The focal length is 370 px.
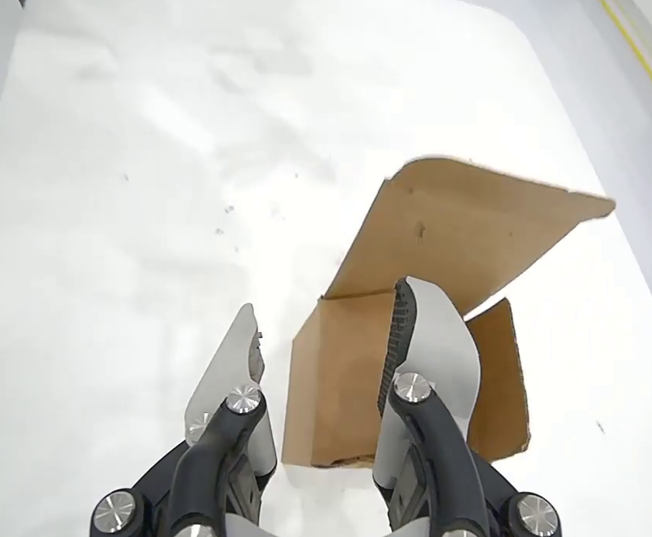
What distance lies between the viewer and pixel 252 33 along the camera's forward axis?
0.380 m

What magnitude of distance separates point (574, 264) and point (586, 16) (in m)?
2.762

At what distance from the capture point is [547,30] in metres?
1.980

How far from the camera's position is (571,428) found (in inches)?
11.04

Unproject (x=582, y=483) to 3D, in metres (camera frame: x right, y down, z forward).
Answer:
(0.199, 0.169, 0.262)

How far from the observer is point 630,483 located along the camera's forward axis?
0.895 feet

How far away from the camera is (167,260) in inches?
10.19

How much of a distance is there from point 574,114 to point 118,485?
216.0 centimetres

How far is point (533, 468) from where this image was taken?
0.257 metres

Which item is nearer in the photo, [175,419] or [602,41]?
[175,419]

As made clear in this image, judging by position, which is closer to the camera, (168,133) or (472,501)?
(472,501)

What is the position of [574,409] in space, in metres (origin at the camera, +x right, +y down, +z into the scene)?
(0.206, 0.120, 0.289)

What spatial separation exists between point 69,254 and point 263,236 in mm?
124

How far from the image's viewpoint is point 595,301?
0.347 m

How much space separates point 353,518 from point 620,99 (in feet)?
8.312

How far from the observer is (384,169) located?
347mm

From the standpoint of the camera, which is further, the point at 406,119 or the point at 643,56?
the point at 643,56

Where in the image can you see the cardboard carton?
[458,227]
